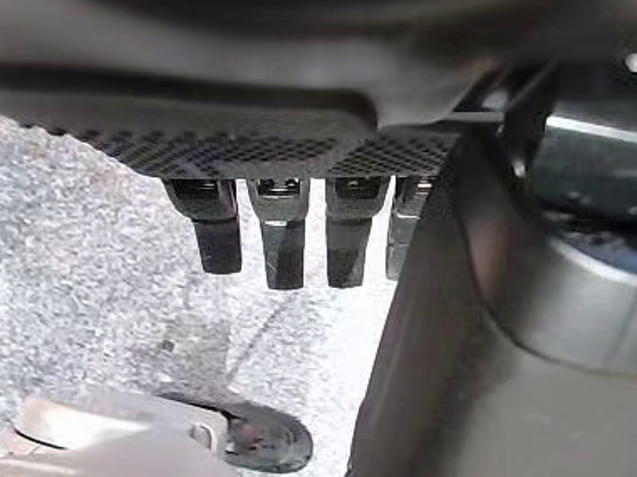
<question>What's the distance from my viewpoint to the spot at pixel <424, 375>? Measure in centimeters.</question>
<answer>6.1 cm</answer>
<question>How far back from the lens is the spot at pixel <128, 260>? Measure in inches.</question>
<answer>22.1 in</answer>
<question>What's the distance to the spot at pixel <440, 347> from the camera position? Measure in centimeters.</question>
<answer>5.9 cm</answer>
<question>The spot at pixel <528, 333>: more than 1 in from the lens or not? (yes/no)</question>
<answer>yes</answer>
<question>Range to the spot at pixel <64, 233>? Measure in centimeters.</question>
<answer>56.1 cm</answer>
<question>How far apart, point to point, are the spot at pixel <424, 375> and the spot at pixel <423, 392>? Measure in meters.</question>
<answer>0.002 m</answer>
